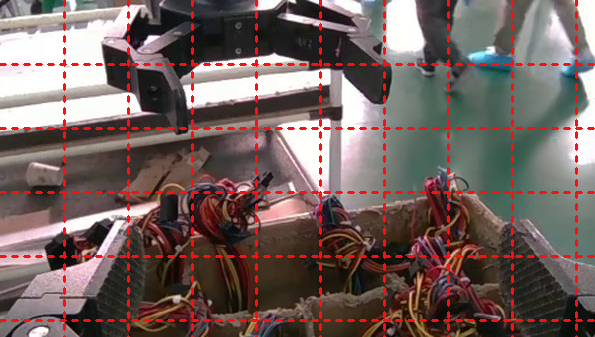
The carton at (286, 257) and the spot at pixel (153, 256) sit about 12.3 cm from each other.
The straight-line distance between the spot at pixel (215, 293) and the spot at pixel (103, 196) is 117.5 cm.
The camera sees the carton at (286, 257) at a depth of 52.0 cm.
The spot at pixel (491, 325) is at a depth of 41.1 cm.
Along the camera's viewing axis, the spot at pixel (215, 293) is 51.9 cm out.
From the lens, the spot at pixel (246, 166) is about 170.5 cm away.
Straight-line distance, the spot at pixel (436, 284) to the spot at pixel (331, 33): 19.2 cm.
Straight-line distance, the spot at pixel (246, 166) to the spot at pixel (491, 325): 133.5 cm.
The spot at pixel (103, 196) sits 158.9 cm from the camera.
